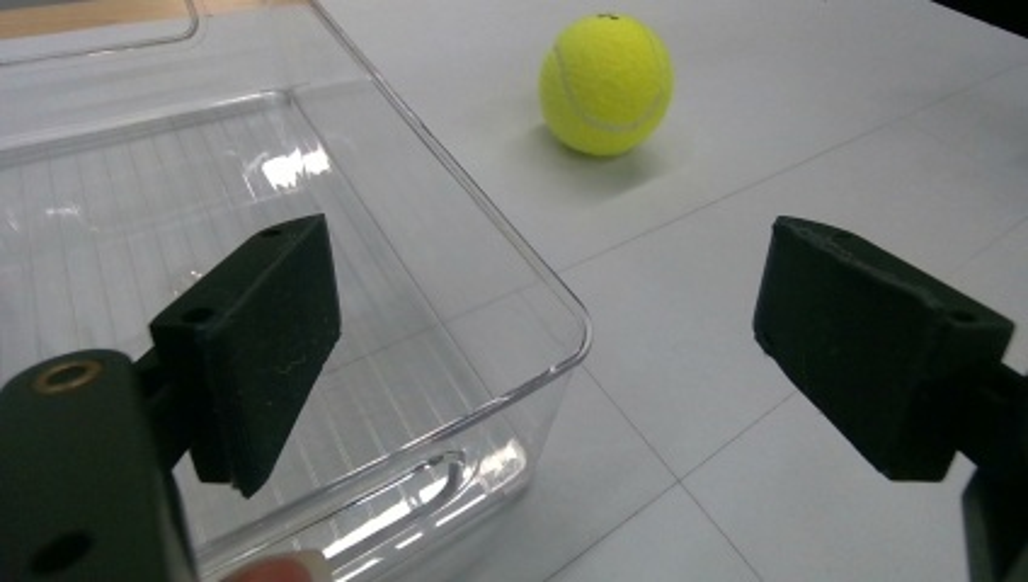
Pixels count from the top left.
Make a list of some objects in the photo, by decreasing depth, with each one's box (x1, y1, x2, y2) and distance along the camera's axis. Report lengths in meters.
clear plastic bin: [0, 0, 592, 580], 0.249 m
yellow tennis ball: [538, 15, 674, 155], 0.235 m

